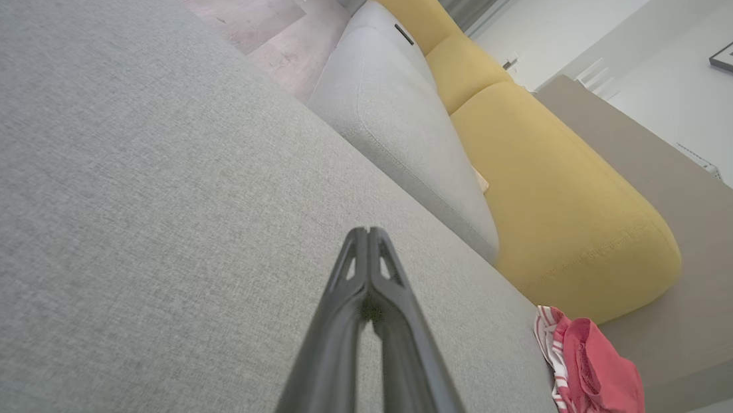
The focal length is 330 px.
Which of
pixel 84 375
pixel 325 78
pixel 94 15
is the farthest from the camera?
pixel 325 78

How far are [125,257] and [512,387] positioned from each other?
36.4cm

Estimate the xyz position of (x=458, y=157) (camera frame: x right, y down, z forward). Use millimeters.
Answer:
(276, -147, 974)

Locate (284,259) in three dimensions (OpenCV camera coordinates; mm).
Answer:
(-55, 36, 218)

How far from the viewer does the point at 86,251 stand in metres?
0.141

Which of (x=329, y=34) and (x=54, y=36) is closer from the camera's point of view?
(x=54, y=36)

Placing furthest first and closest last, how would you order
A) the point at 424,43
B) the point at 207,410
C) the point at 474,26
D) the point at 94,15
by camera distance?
the point at 474,26 > the point at 424,43 > the point at 94,15 > the point at 207,410

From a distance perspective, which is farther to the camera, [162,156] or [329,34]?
[329,34]

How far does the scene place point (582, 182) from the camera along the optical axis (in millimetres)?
867

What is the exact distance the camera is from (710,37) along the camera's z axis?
1476 millimetres

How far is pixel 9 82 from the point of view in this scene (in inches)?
6.25

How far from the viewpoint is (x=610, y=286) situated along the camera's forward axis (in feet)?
2.553

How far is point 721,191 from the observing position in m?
0.871

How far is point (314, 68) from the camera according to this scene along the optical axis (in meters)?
1.625

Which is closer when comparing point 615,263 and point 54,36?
point 54,36

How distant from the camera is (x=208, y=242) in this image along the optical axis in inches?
7.32

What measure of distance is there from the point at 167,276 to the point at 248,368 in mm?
62

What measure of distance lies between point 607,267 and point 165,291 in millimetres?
899

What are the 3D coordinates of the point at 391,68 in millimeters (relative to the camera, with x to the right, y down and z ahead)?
(80, -436, 1030)

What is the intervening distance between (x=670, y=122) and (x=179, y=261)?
1963 mm

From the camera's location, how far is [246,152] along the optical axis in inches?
10.09

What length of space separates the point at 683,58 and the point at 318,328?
2.280 m

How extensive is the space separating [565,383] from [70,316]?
1.644ft
